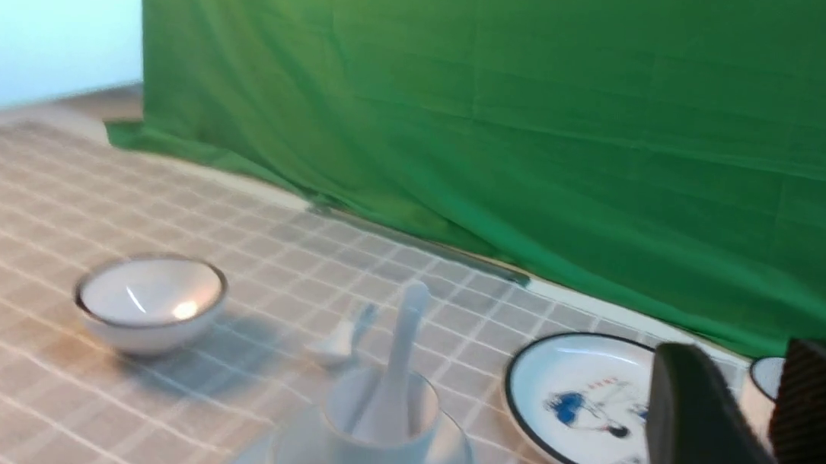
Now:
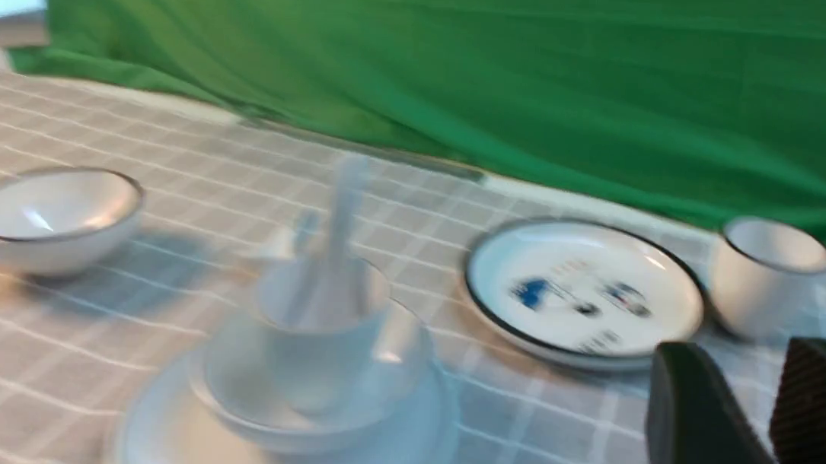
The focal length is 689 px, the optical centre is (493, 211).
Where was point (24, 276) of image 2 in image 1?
[119, 352]
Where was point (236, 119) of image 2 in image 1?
[306, 206]
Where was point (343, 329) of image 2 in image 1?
[400, 445]
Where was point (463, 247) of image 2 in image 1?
[504, 352]
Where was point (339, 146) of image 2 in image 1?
[398, 240]
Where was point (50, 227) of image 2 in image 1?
[143, 309]
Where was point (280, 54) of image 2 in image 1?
[352, 151]
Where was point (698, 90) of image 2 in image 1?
[735, 222]
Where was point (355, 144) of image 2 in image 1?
[411, 238]
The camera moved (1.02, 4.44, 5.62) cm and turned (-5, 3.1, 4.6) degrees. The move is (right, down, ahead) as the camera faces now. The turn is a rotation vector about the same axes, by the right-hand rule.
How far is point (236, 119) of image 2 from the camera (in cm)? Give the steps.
Same point in image 1: (306, 206)
Lens distortion: small
Without the rotation = (306, 206) rotated by (5, -3.1, -4.6) degrees = (262, 162)
Disparity in y = 162 − 119 = 43 px
Pixels from centre = 162 − 211 = -49 px
Depth = (focal length × move down − pixels from centre × move ahead) / disparity = (689 × 4.44 − (-49) × 5.62) / 43 = (3059.16 − (-275.38)) / 43 = 3334.54 / 43 = 77.5 cm
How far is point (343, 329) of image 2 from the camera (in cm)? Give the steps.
Same point in image 1: (400, 445)
Lens distortion: small
Without the rotation = (400, 445) rotated by (5, -3.1, -4.6) degrees = (381, 389)
Disparity in y = 389 − 329 = 60 px
Pixels from centre = 389 − 211 = 178 px
Depth = (focal length × move down − pixels from centre × move ahead) / disparity = (689 × 4.44 − 178 × 5.62) / 60 = (3059.16 − 1000.36) / 60 = 2058.8 / 60 = 34.3 cm
